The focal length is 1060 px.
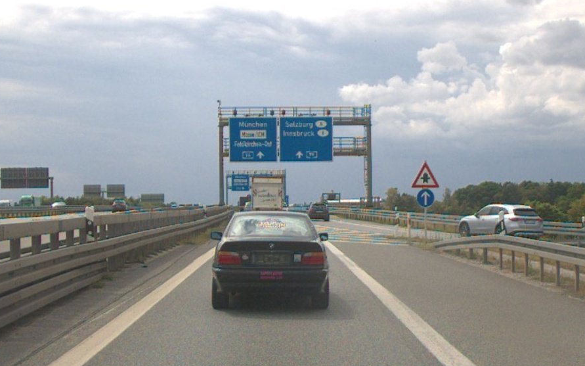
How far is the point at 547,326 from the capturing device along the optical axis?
13.2 m

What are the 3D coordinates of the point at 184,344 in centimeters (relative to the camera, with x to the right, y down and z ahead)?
(-114, 162, 1117)

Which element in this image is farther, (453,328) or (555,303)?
(555,303)

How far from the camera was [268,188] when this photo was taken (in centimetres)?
7367

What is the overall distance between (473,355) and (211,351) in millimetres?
2632

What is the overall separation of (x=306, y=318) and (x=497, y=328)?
2440 mm

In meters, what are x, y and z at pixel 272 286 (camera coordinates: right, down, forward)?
(-0.25, 1.26, 13.63)

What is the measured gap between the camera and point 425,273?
73.0 ft

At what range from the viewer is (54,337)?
38.8 feet

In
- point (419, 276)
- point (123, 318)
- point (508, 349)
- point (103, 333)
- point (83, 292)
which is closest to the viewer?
point (508, 349)

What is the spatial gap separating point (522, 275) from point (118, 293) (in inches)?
369

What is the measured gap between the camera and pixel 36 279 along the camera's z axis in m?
13.2

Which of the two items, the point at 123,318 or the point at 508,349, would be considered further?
the point at 123,318

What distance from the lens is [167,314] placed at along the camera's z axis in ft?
46.4

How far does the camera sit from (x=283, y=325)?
517 inches

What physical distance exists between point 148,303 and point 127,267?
814 cm

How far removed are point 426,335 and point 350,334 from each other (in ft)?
2.87

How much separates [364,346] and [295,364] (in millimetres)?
1495

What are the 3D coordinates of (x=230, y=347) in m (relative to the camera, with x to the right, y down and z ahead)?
(-0.65, 1.62, 10.98)

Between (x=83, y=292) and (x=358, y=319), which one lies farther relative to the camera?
(x=83, y=292)

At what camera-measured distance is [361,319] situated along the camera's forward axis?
1356 centimetres

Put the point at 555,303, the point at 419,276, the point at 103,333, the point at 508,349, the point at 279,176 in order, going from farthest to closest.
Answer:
the point at 279,176 → the point at 419,276 → the point at 555,303 → the point at 103,333 → the point at 508,349

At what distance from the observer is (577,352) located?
10.9 meters
